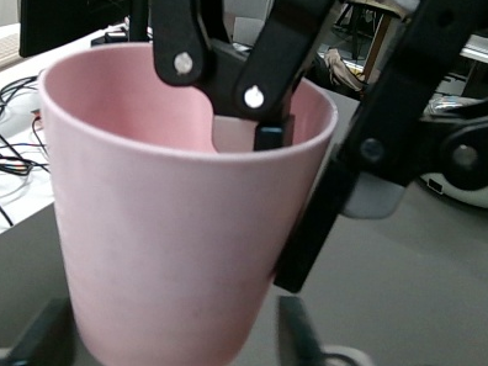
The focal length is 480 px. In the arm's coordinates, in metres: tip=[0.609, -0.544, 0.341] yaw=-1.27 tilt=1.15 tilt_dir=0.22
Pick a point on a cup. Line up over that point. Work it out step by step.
Cup: pixel (178, 237)
Spot straight below the gripper: (176, 337)
Offset right in the picture ≈ -0.007 m
Offset up in the picture ≈ -0.021 m, after correcting for the viewing angle (in raw pixels, the point is above the landing spot)
Picture right, in the arm's axes = (cos(yaw), sin(yaw)) = (cos(-1.27), sin(-1.27)) = (0.296, -0.955)
Picture up, in the arm's axes = (-sin(yaw), cos(yaw)) = (0.955, 0.296)
Move = offset right × picture right + offset up × picture up = -0.007 × (0.296, -0.955) + (-0.021) × (0.955, 0.296) = (-0.022, 0.000) m
New position = tip + move = (0.609, -0.544) + (-0.022, 0.000) = (0.587, -0.544) m
Distance to move = √((-0.022)² + 0.000²) = 0.022 m
Lined up before moving (within 0.02 m)? 0.022 ≥ 0.02, so no
